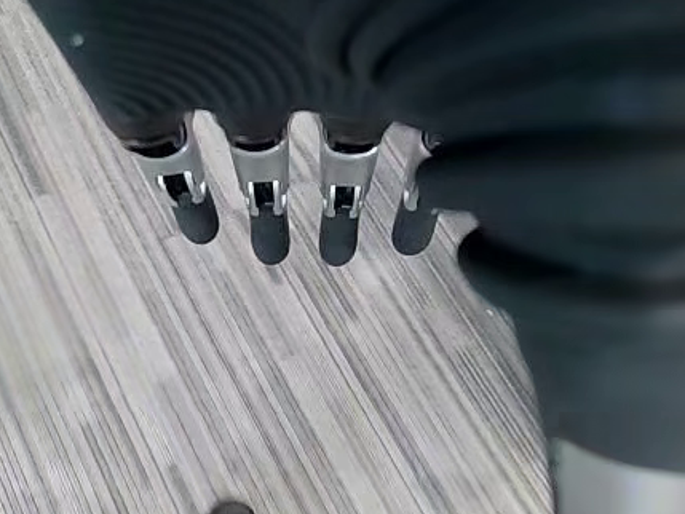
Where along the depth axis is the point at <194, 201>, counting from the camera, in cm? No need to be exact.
About 17 centimetres.

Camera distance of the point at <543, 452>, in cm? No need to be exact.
About 60 centimetres.

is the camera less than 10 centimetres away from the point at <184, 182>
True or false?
False.

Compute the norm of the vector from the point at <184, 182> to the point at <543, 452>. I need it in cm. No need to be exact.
About 60 centimetres.

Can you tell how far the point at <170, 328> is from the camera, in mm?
About 592 millimetres.

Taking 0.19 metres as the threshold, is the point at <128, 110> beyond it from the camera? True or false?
False.

